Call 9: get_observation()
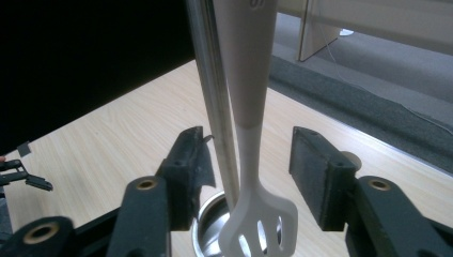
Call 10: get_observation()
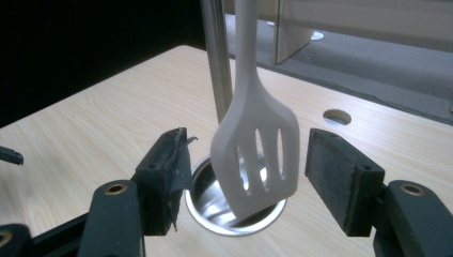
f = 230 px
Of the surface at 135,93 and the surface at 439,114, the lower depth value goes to the surface at 135,93.
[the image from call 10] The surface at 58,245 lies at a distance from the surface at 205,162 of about 306 mm.
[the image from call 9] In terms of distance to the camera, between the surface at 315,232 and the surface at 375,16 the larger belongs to the surface at 375,16.
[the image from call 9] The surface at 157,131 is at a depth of 531 mm.
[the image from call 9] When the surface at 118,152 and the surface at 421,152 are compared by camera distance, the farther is the surface at 421,152.
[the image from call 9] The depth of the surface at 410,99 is 1415 mm.
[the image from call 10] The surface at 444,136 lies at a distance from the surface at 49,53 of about 895 mm.
